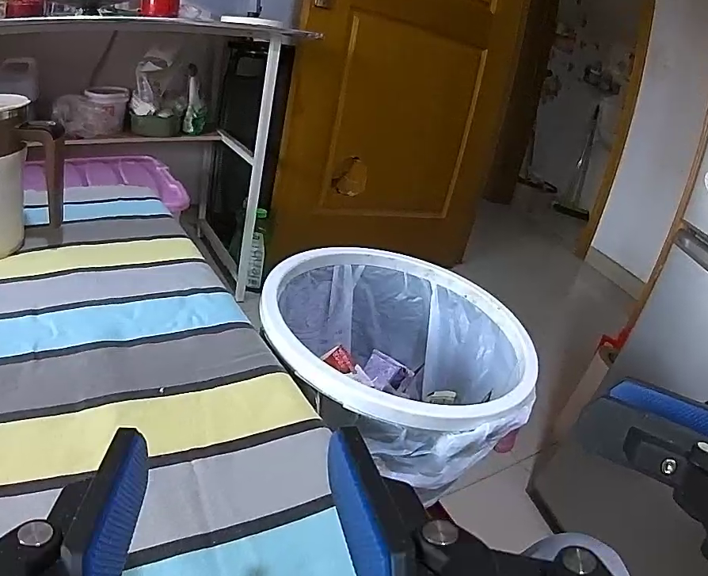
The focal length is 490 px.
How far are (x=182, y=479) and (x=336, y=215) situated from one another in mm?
1305

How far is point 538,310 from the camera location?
1.821 meters

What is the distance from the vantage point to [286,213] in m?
1.393

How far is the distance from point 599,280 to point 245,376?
2524 millimetres

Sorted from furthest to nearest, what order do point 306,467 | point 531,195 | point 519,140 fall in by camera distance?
point 531,195
point 519,140
point 306,467

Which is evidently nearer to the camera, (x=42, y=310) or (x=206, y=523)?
(x=206, y=523)

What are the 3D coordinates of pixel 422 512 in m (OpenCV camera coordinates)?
(0.015, 0.044, 0.089)

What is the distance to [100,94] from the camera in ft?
3.592

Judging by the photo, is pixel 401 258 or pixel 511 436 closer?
pixel 401 258

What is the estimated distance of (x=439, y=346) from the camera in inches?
20.07

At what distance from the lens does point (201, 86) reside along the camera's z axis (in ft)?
4.260

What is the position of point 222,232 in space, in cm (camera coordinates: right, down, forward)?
(-39.9, -17.3, 145.5)

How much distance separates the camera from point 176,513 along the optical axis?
0.201 m

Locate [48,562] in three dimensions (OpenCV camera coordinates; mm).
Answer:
(-48, 46, 59)

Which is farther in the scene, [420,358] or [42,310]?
[420,358]

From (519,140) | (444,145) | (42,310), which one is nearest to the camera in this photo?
(42,310)

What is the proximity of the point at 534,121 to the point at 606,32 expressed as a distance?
111.0 cm

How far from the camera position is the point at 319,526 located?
0.220 m

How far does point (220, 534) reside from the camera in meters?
0.199

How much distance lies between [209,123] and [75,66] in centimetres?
44.2

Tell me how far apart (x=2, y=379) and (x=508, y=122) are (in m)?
3.053

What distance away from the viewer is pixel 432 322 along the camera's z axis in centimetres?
51.1

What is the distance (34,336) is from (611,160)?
2742 mm
